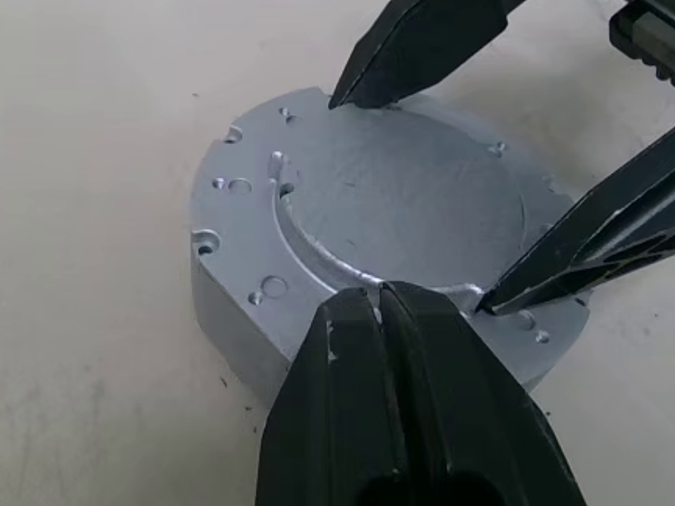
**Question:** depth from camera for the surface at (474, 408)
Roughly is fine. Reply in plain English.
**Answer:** Relative to the camera, the surface at (474, 408) sits at a depth of 0.07 m.

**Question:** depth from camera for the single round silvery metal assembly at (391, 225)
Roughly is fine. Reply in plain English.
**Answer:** Relative to the camera, the single round silvery metal assembly at (391, 225) sits at a depth of 0.13 m.

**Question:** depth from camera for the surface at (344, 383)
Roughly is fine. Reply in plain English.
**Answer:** Relative to the camera, the surface at (344, 383) sits at a depth of 0.07 m.

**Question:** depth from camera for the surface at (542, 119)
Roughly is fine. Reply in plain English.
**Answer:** Relative to the camera, the surface at (542, 119) sits at a depth of 0.21 m.

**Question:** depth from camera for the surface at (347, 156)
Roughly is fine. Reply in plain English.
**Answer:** Relative to the camera, the surface at (347, 156) sits at a depth of 0.14 m.

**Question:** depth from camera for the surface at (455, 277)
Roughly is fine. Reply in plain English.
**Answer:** Relative to the camera, the surface at (455, 277) sits at a depth of 0.12 m.

